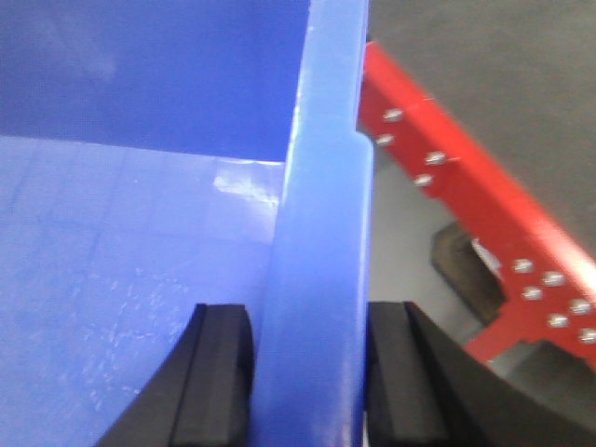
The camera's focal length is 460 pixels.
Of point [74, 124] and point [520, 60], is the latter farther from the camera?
yes

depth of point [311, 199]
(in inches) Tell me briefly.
About 4 in from the camera.

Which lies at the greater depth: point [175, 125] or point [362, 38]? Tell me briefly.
That's point [175, 125].

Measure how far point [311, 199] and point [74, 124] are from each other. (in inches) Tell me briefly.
Approximately 10 in.

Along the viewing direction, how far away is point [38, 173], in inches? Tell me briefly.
About 12 in.

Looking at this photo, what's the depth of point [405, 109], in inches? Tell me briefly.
About 21 in from the camera.

